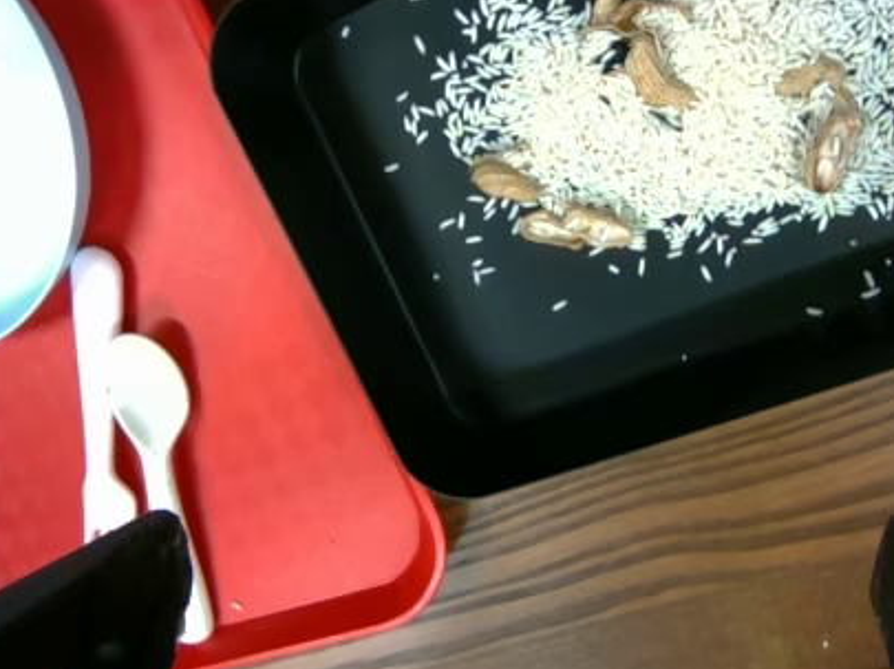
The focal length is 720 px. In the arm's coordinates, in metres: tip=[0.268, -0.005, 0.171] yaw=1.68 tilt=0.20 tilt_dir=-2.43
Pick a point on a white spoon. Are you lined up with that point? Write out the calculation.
White spoon: at (146, 376)
Where the gripper would land: (588, 257)
Gap right in the image ~ -0.184 m
Gap up in the image ~ -0.056 m
Image right, in the arm's axes = (cos(yaw), sin(yaw)) = (cos(1.68), sin(1.68)) = (-0.109, 0.994)
Image up, in the arm's axes = (-sin(yaw), cos(yaw)) = (-0.994, -0.109)
Move = gap right * image right + gap up * image up = -0.184 * (-0.109, 0.994) + (-0.056) * (-0.994, -0.109) = (0.076, -0.177) m
Target = tip + move = (0.268, -0.005) + (0.076, -0.177) = (0.344, -0.182) m
Distance to move = sqrt(0.076**2 + (-0.177)**2) = 0.193 m
Lined up (within 0.02 m)? 0.193 >= 0.02, so no
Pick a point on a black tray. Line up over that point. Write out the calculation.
Black tray: at (519, 389)
Where the gripper would land: (588, 257)
Gap right in the image ~ -0.026 m
Gap up in the image ~ -0.055 m
Image right, in the arm's axes = (cos(yaw), sin(yaw)) = (cos(1.68), sin(1.68)) = (-0.109, 0.994)
Image up, in the arm's axes = (-sin(yaw), cos(yaw)) = (-0.994, -0.109)
Move = gap right * image right + gap up * image up = -0.026 * (-0.109, 0.994) + (-0.055) * (-0.994, -0.109) = (0.058, -0.020) m
Target = tip + move = (0.268, -0.005) + (0.058, -0.020) = (0.326, -0.025) m
Distance to move = sqrt(0.058**2 + (-0.020)**2) = 0.061 m
Lined up to begin with (within 0.02 m)? 0.061 >= 0.02, so no
